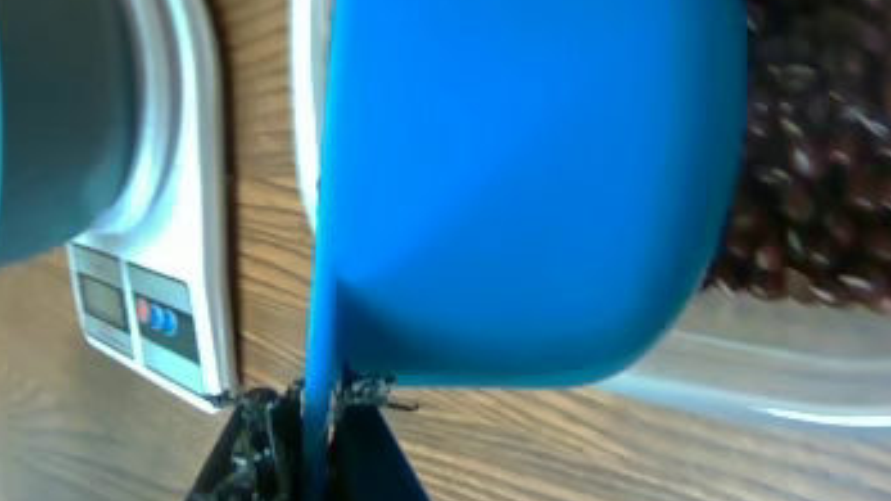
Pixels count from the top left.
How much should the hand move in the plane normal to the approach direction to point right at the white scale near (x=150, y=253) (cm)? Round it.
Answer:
9 cm to the left, 15 cm down.
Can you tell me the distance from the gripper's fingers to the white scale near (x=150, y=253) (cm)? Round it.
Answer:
31 cm.
